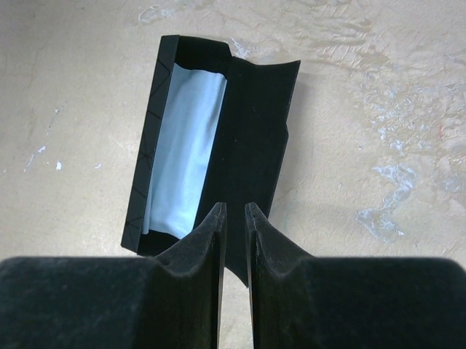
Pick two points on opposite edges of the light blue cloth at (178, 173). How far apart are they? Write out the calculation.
Physical span ≈ 13.2 cm
Edge pixels: (166, 232), (201, 70)
Apparent span = √((201 − 166)² + (232 − 70)²) = 166 px
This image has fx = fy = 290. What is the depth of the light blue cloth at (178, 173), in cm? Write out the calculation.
Distance from the camera = focal length × physical span / apparent span = 290 × 13.2 / 166 = 23.1 cm
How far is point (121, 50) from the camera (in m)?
0.239
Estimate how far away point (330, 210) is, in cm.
22.2
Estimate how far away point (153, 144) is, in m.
0.203
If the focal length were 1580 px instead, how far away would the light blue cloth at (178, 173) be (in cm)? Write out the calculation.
Distance from the camera = focal length × physical span / apparent span = 1580 × 13.2 / 166 = 125.6 cm
